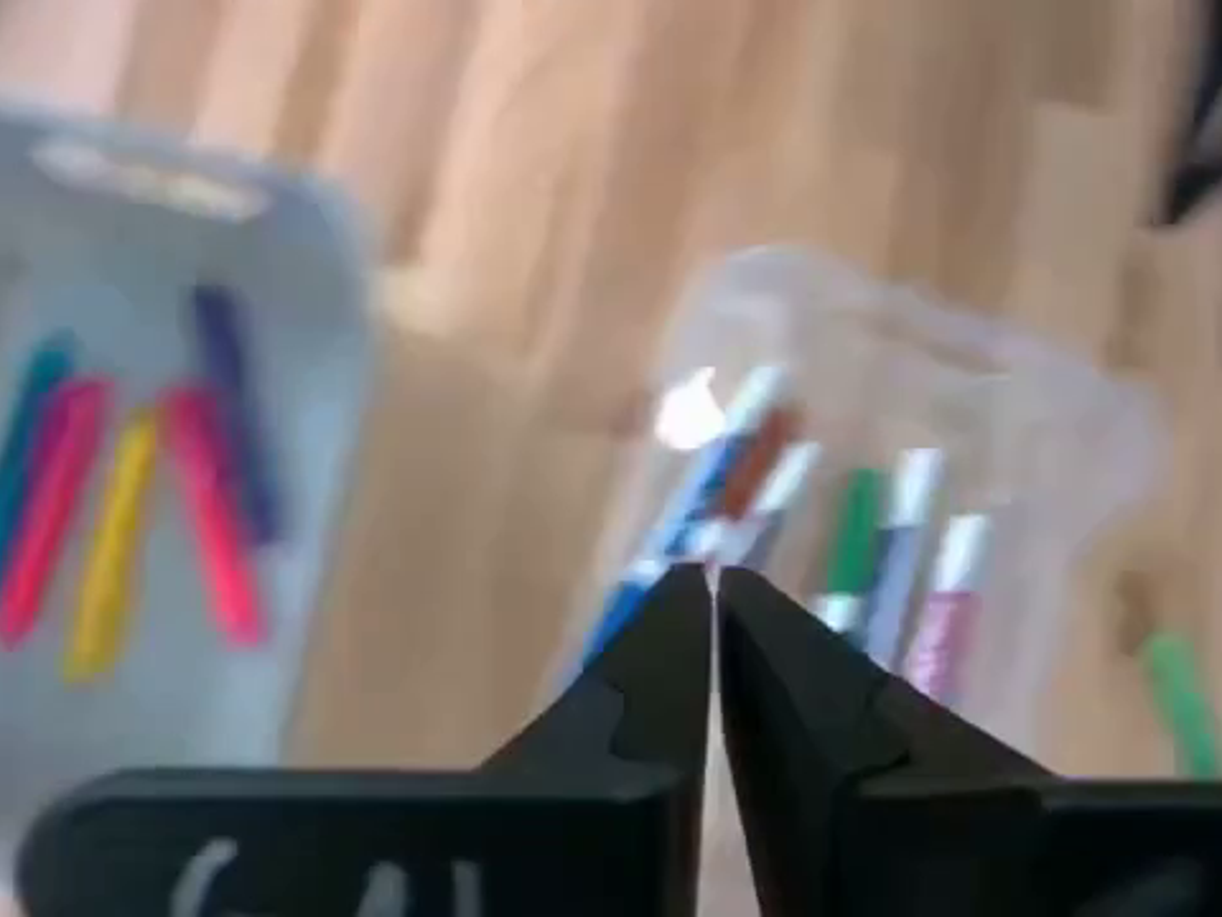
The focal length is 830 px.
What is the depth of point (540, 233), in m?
0.29
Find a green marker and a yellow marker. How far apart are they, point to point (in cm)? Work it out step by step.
Green marker: pixel (851, 574), depth ≈ 28.6 cm
Yellow marker: pixel (110, 569), depth ≈ 25.0 cm
Difference in the image plane ≈ 23.5 cm
Depth difference = 28.6 - 25.0 = 3.6 cm
Distance = √(difference in the image plane² + depth difference²) = √(23.5² + 3.6²) = 23.8 cm
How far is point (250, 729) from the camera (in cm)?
25.6
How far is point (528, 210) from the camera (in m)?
0.29
